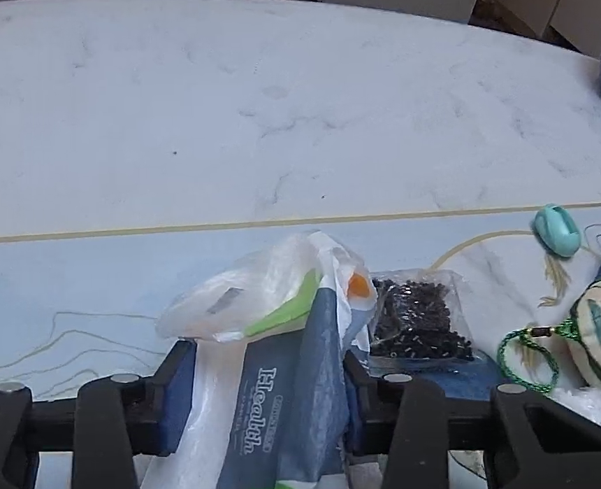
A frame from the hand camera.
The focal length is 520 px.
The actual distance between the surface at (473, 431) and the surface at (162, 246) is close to 8.3 inches.
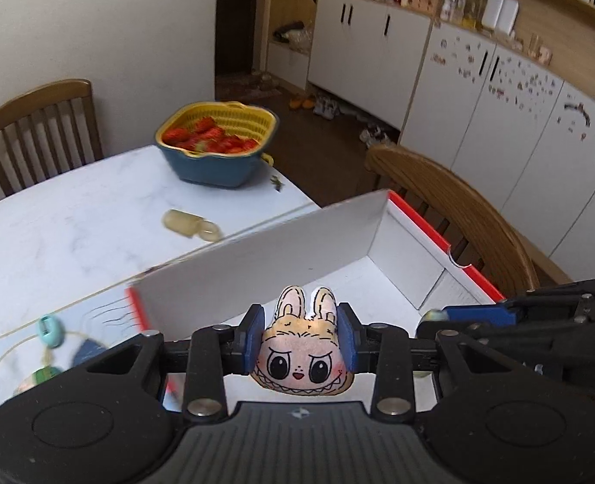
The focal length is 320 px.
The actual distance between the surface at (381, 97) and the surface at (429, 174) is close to 66.6 inches.
